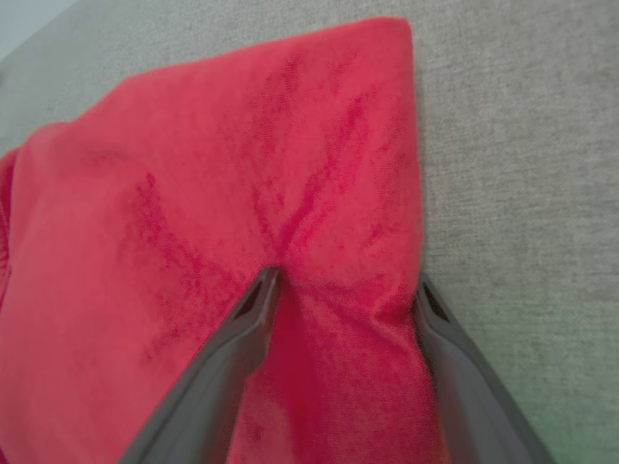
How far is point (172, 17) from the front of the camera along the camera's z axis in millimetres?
190

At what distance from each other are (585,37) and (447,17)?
0.043m

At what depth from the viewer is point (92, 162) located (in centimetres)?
13.6

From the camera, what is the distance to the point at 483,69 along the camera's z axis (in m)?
0.094

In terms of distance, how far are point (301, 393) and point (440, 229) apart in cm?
6.4

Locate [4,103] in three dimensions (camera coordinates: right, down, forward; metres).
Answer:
(-0.294, -0.124, 0.323)

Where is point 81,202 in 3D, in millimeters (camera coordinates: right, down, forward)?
(-90, -12, 134)

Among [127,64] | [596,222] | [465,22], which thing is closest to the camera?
[596,222]

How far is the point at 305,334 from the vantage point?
0.097 metres

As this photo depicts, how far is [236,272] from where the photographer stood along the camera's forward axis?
111 mm

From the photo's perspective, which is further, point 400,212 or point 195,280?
point 195,280

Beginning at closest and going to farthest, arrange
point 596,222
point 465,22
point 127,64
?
1. point 596,222
2. point 465,22
3. point 127,64

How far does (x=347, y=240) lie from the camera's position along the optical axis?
0.298 ft

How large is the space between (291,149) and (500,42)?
0.075 metres

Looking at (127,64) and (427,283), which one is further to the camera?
(127,64)

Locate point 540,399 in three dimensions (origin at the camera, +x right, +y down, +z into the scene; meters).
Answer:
(0.060, 0.044, 0.075)

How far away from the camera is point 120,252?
0.123m

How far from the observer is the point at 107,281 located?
0.124 meters

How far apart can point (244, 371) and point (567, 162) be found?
3.95 inches

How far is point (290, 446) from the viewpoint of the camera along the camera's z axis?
0.094 metres

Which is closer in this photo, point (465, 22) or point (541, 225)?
point (541, 225)
